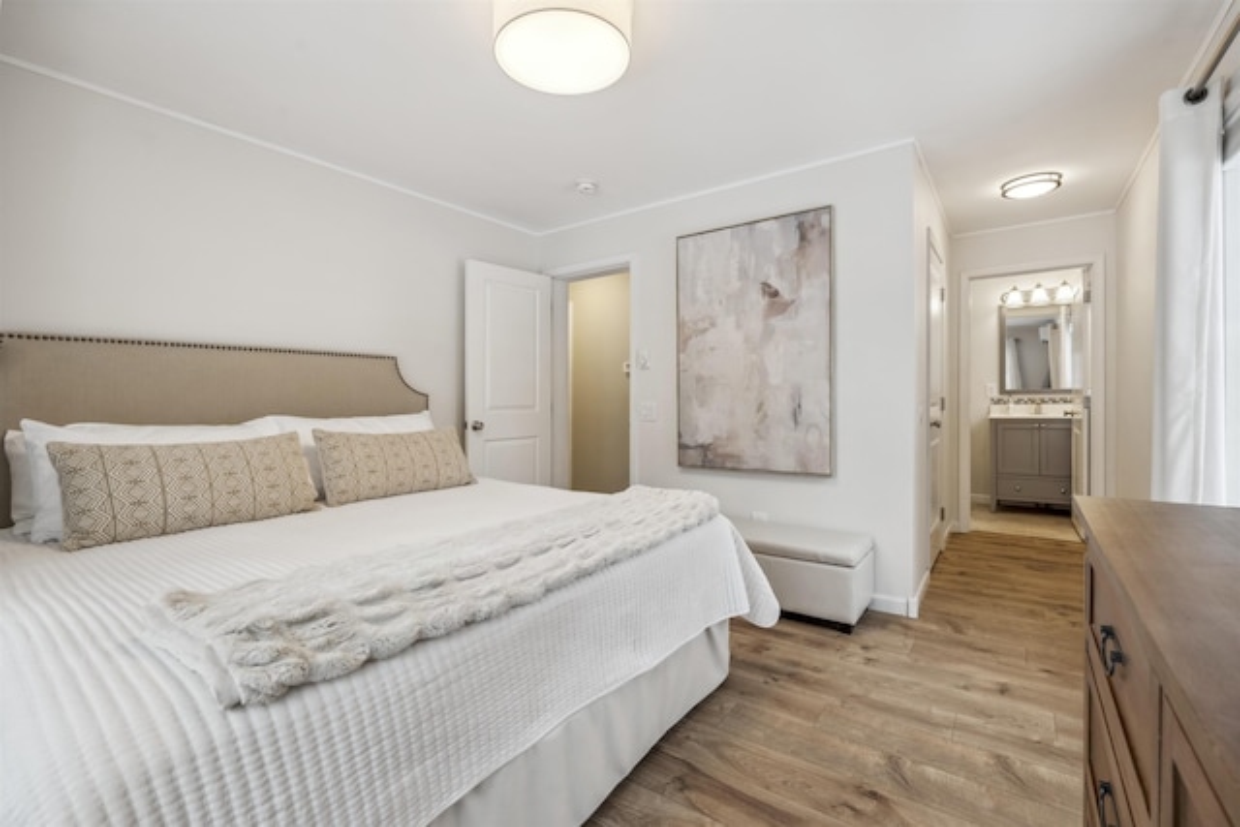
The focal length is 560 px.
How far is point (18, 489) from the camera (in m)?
1.893
